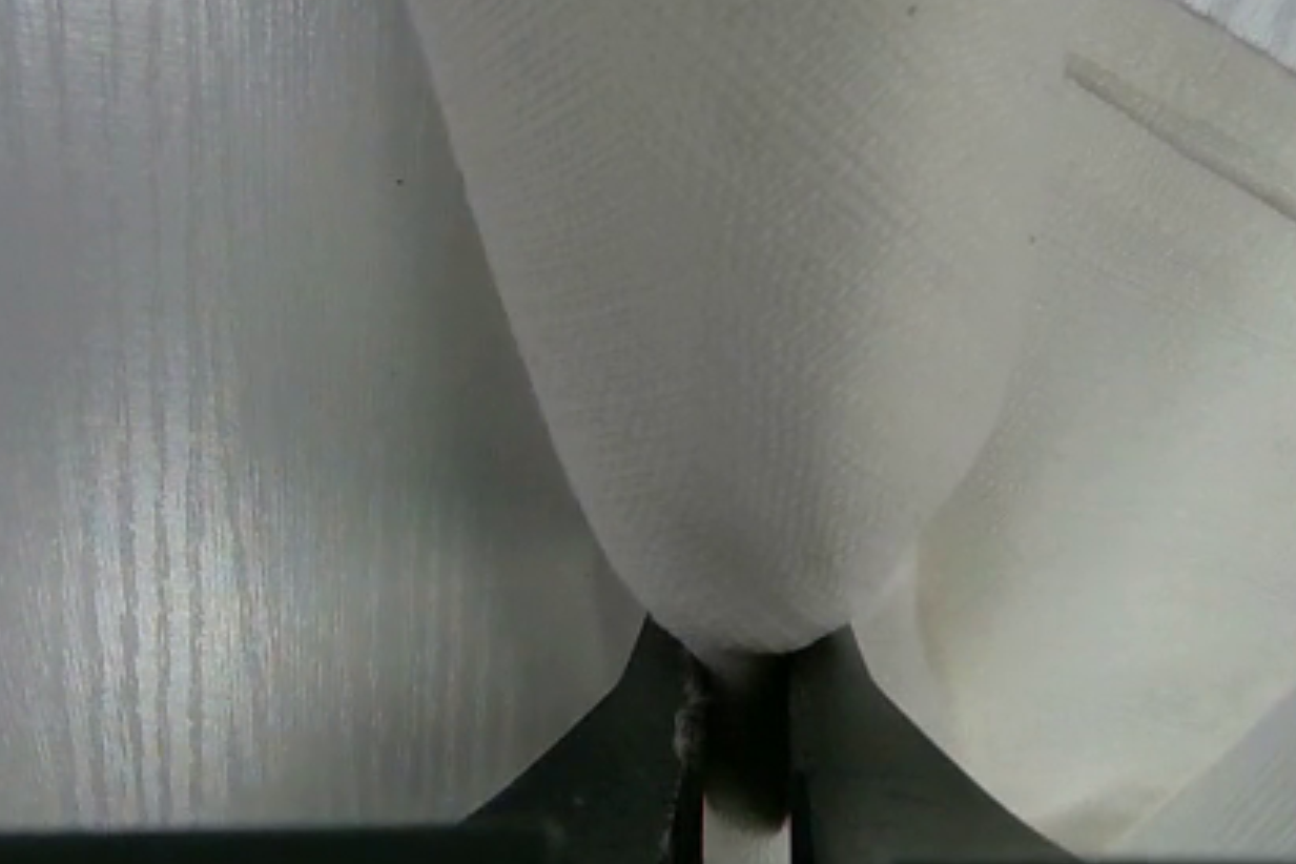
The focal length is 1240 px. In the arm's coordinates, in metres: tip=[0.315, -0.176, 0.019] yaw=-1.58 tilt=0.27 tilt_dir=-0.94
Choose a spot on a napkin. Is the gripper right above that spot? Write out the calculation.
Napkin: at (745, 152)
Spot straight below the gripper: (723, 508)
Error right in the image ≈ 0.001 m
Error up in the image ≈ 0.056 m
Image right, in the arm's axes = (cos(yaw), sin(yaw)) = (cos(-1.58), sin(-1.58)) = (-0.009, -1.000)
Image up, in the arm's axes = (-sin(yaw), cos(yaw)) = (1.000, -0.009)
Move = error right × image right + error up × image up = 0.001 × (-0.009, -1.000) + 0.056 × (1.000, -0.009) = (0.056, -0.002) m
Target = tip + move = (0.315, -0.176) + (0.056, -0.002) = (0.371, -0.178) m
Length of the move = √(0.056² + (-0.002)²) = 0.056 m
Lined up (within 0.02 m)? 0.056 ≥ 0.02, so no
